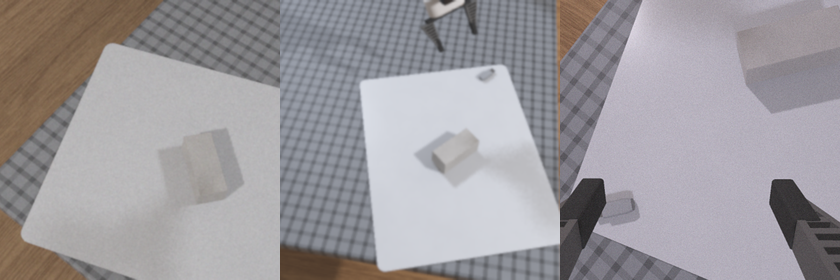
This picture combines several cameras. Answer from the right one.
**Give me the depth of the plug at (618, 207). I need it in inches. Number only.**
11.0

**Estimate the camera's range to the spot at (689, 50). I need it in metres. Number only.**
0.307

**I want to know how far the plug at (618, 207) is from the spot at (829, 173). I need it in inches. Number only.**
8.1

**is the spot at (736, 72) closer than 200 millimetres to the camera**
no

